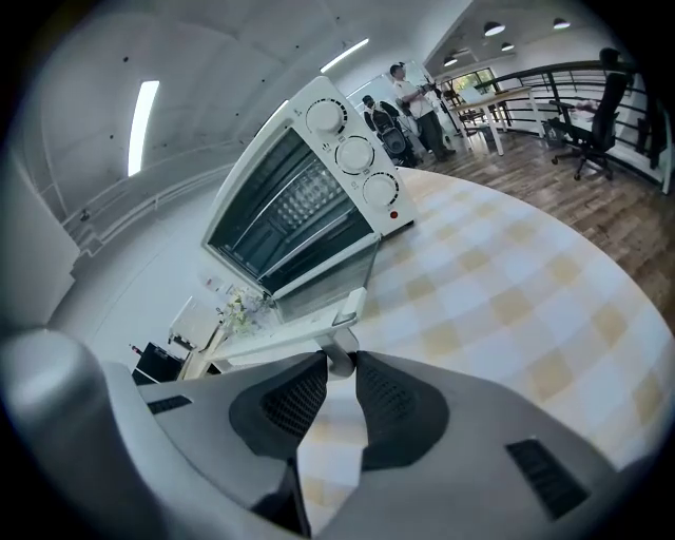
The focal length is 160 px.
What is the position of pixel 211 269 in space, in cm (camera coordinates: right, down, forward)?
(-272.3, -4.1, 277.1)

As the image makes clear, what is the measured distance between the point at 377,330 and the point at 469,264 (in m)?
0.134

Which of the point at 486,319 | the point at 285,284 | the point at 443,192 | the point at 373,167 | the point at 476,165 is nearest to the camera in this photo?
the point at 486,319

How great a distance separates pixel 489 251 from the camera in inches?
5.62

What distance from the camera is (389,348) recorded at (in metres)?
0.158

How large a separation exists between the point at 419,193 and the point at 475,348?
0.353 metres

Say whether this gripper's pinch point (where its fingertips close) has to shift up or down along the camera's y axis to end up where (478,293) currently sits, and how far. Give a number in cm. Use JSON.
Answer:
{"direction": "up", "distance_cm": 3.1}

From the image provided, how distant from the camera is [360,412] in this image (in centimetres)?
14.4

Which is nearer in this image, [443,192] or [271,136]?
[271,136]

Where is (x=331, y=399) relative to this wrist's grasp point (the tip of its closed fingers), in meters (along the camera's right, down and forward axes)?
(-0.008, 0.113, 0.069)

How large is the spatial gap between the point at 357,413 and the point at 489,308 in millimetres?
176

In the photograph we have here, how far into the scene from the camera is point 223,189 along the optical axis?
0.220 m

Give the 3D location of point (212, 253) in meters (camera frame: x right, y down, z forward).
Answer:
(-0.312, -0.043, 0.320)

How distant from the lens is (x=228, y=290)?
291.6 cm

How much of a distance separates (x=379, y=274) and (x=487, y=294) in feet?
0.513

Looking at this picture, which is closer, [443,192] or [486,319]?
[486,319]

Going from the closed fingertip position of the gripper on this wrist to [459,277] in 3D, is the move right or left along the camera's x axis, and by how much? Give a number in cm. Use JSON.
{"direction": "right", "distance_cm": 13.5}

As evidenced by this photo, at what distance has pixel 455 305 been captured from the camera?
13.8cm

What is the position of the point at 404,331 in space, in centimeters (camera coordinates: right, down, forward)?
(6.6, 6.5, 16.0)

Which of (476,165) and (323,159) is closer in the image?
(323,159)

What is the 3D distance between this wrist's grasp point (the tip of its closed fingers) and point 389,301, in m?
0.119

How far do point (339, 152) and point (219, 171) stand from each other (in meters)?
4.861

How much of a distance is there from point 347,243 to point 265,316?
1.116 ft

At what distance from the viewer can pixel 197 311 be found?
2.858 ft

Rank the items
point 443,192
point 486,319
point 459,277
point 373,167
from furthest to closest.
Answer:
point 443,192, point 373,167, point 459,277, point 486,319

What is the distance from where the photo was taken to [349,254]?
311mm

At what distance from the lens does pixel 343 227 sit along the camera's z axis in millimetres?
293
